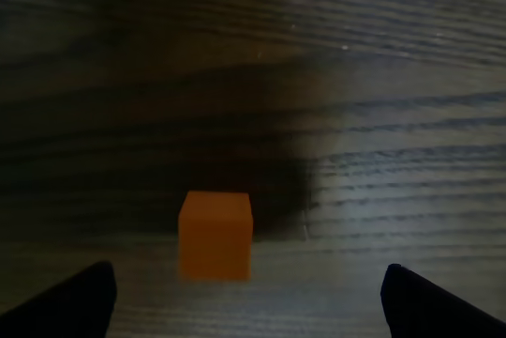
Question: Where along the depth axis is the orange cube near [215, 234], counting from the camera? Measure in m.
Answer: About 0.103 m

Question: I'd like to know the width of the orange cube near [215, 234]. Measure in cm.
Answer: About 2.5 cm

